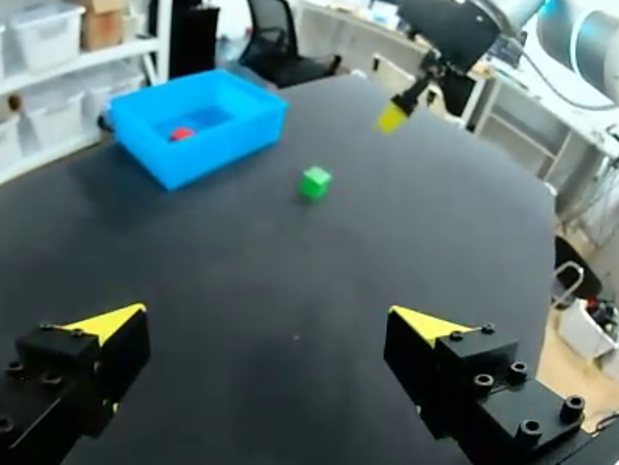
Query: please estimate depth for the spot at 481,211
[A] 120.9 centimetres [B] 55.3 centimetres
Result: B
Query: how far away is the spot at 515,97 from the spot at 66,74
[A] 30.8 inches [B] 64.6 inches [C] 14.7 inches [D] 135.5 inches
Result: D
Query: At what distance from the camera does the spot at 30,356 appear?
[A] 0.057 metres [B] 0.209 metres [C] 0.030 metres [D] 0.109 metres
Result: A
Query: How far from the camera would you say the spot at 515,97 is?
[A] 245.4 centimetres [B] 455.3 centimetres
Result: A
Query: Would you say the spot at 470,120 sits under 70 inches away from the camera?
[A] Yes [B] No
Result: B
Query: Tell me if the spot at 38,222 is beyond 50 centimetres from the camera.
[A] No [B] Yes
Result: A
